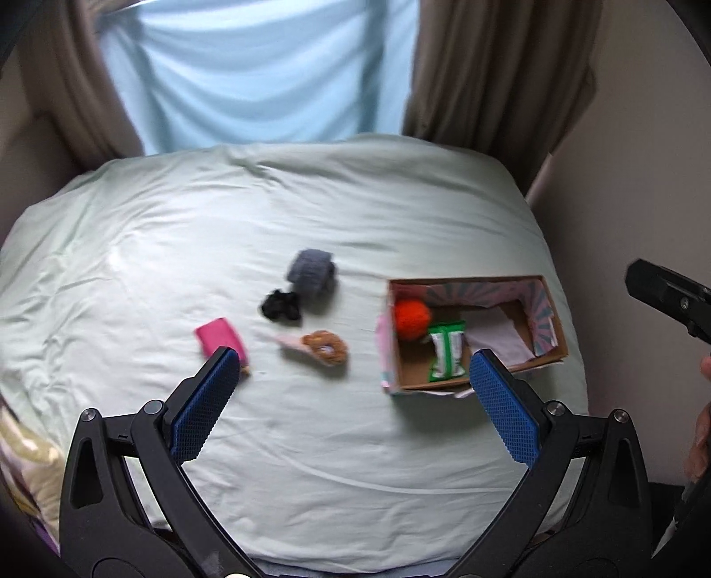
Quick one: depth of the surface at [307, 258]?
~475 millimeters
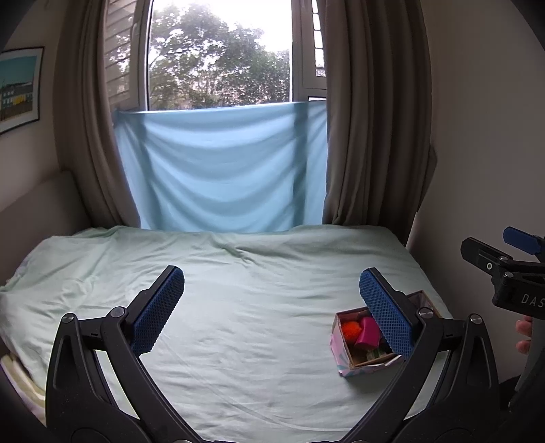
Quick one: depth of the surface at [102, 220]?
~1024 millimeters
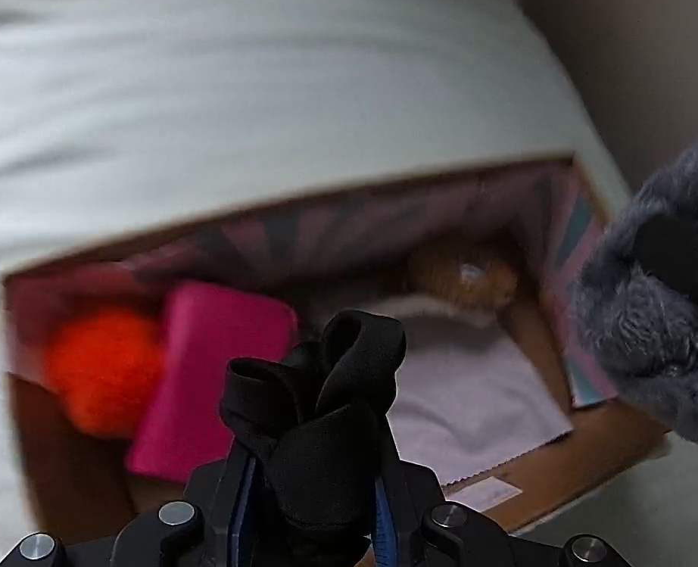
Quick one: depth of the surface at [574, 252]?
~260 millimeters
